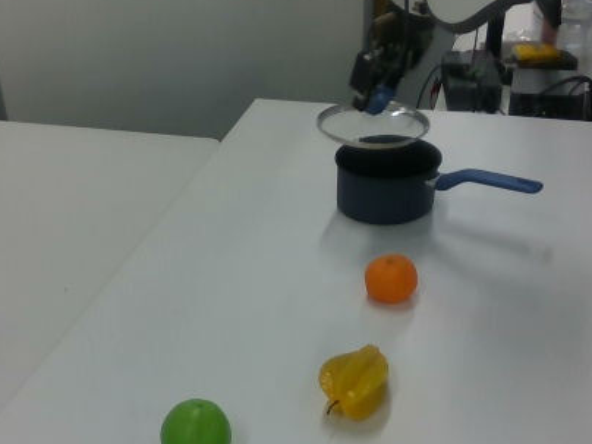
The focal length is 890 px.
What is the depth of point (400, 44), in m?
1.230
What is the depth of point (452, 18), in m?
1.049
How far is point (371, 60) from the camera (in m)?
1.239
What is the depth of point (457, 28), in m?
1.062
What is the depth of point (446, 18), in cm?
105.4
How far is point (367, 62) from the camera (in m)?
1.242
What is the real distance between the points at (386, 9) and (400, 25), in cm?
3.3
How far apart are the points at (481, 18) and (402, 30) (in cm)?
19.0
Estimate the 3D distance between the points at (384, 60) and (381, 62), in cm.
0.5
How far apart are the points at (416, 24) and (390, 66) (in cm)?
8.1
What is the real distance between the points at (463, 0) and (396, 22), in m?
0.191
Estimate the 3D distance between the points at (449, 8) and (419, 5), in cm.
14.0
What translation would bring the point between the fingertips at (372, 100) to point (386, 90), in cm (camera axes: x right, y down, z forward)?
2.2, -1.9, 1.1
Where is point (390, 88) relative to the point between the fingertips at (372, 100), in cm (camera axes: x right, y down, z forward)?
2.7, -1.9, 0.4
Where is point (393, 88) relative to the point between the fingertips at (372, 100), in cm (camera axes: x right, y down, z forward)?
3.1, -1.8, -0.1
